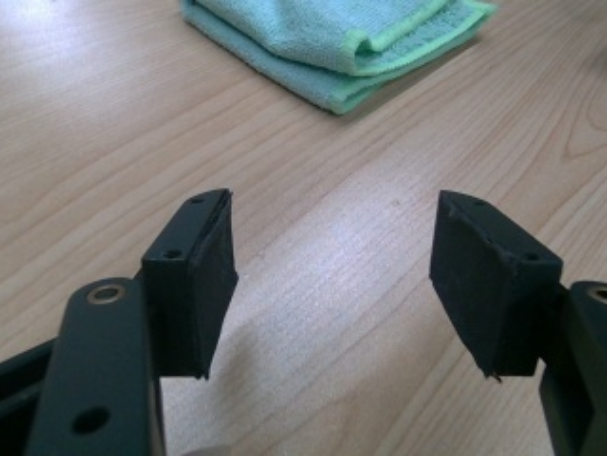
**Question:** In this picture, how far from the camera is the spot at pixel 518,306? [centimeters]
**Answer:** Close to 7.2 centimeters.

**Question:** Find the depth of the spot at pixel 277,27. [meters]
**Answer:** Somewhere near 0.185 meters.

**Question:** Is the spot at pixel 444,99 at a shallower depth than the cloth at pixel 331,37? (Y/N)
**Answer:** N

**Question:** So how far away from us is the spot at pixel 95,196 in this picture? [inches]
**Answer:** About 6.1 inches.

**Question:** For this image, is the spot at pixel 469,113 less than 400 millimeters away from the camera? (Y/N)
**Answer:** Y

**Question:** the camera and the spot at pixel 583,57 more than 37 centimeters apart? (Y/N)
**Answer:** N

